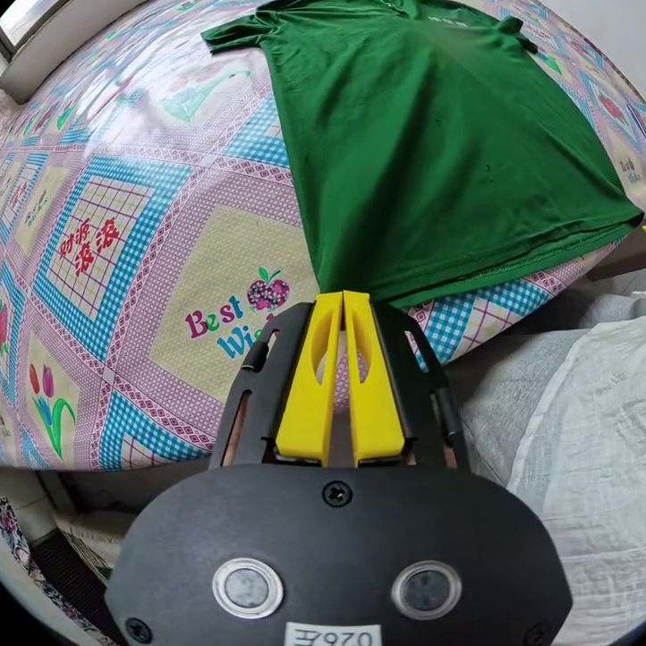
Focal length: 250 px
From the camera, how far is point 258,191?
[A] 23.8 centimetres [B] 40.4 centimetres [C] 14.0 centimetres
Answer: A
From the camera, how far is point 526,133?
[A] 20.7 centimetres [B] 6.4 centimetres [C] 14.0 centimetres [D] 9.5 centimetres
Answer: A
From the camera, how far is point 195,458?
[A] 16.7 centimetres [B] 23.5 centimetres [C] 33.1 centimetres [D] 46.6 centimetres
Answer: B
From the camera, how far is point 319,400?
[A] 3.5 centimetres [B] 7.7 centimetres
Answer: B
